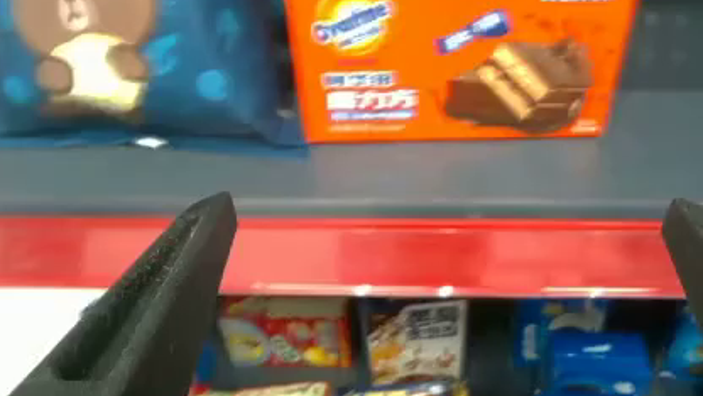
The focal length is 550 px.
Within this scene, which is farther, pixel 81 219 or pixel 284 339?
pixel 284 339

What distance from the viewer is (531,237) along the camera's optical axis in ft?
0.89

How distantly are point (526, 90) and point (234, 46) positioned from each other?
159 millimetres

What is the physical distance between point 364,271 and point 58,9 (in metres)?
0.20

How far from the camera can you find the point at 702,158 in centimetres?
30.0

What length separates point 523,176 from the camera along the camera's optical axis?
11.62 inches

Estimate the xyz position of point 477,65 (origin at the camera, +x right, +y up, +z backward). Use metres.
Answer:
(0.067, 0.070, -0.297)

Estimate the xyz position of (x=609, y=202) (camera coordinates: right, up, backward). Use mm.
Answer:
(132, -2, -275)

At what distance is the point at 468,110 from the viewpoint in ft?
1.03

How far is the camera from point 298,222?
0.934ft

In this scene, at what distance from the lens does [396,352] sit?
0.57m

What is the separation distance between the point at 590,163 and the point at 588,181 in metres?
0.02

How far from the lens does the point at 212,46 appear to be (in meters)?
0.30

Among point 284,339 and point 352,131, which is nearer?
point 352,131

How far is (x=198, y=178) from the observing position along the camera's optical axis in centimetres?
30.9

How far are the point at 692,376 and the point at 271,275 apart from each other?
1.891 ft

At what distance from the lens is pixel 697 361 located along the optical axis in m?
0.59

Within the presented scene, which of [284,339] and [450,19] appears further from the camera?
[284,339]

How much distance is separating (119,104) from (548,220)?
0.23m

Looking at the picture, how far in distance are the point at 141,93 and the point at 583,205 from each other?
23.9cm

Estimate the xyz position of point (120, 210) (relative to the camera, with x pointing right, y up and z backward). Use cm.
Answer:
(-11.8, -0.7, -29.9)
